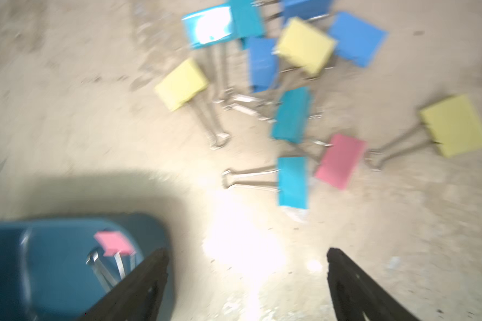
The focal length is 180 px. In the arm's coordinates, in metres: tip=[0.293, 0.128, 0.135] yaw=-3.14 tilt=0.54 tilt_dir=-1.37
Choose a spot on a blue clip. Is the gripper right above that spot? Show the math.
Blue clip: at (360, 37)
Where the gripper would land: (260, 209)
Offset right in the image ≈ 0.103 m
Offset up in the image ≈ 0.172 m
Image right, in the arm's axes = (cos(yaw), sin(yaw)) = (cos(-3.14), sin(-3.14)) = (-1.000, -0.002)
Image up, in the arm's axes = (-sin(yaw), cos(yaw)) = (0.002, -1.000)
Move = offset right * image right + offset up * image up = 0.103 * (-1.000, -0.002) + 0.172 * (0.002, -1.000) = (-0.103, -0.172) m
Goal = tip + move = (0.293, 0.128) + (-0.103, -0.172) = (0.190, -0.044) m
Distance to move = sqrt((-0.103)^2 + (-0.172)^2) = 0.200 m
Lined up (within 0.02 m)? 0.200 >= 0.02, so no
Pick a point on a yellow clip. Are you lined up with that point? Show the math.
Yellow clip: at (185, 80)
Where the gripper would land: (260, 209)
Offset right in the image ≈ -0.087 m
Offset up in the image ≈ 0.140 m
Image right, in the arm's axes = (cos(yaw), sin(yaw)) = (cos(-3.14), sin(-3.14)) = (-1.000, -0.002)
Image up, in the arm's axes = (-sin(yaw), cos(yaw)) = (0.002, -1.000)
Move = offset right * image right + offset up * image up = -0.087 * (-1.000, -0.002) + 0.140 * (0.002, -1.000) = (0.087, -0.140) m
Goal = tip + move = (0.293, 0.128) + (0.087, -0.140) = (0.380, -0.012) m
Distance to move = sqrt(0.087^2 + (-0.140)^2) = 0.165 m
Lined up (within 0.02 m)? 0.165 >= 0.02, so no
